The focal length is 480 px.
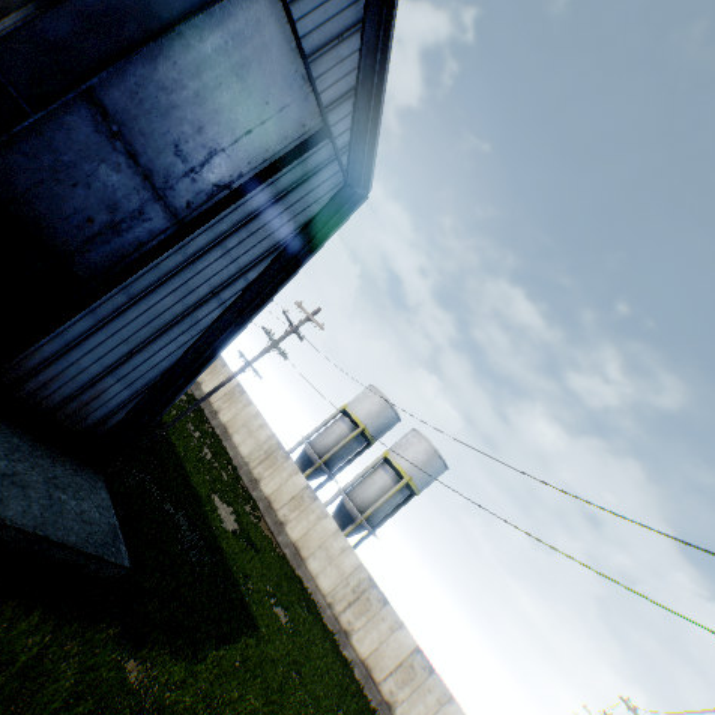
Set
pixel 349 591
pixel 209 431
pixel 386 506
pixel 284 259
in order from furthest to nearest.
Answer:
pixel 386 506 > pixel 209 431 > pixel 349 591 > pixel 284 259

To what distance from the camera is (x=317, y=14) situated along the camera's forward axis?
9922 millimetres

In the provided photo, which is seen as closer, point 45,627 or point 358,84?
point 45,627

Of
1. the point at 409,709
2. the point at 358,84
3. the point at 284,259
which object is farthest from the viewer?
the point at 409,709

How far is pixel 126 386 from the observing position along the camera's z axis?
12854 millimetres

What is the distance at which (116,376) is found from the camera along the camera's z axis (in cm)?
1244

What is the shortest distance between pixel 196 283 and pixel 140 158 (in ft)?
11.6

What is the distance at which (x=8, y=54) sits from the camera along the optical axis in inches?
280

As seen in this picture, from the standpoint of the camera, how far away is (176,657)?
11.8 metres

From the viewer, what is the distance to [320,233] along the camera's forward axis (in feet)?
44.6

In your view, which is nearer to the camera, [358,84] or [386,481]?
[358,84]

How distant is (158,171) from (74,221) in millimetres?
2067

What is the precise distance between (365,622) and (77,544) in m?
21.4

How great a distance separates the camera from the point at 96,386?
12.3m

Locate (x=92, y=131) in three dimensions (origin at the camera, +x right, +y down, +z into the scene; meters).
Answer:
(-5.22, -4.45, 8.64)

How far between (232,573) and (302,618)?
699 centimetres

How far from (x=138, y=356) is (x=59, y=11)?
26.0ft

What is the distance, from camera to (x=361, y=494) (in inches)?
1511

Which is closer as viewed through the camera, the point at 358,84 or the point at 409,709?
the point at 358,84

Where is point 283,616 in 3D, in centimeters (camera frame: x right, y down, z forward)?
(-353, 1176, 2311)

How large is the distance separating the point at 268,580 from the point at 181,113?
21.1 m

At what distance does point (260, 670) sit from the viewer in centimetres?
1610

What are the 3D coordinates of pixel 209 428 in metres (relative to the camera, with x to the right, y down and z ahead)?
(-11.52, 5.39, 36.90)
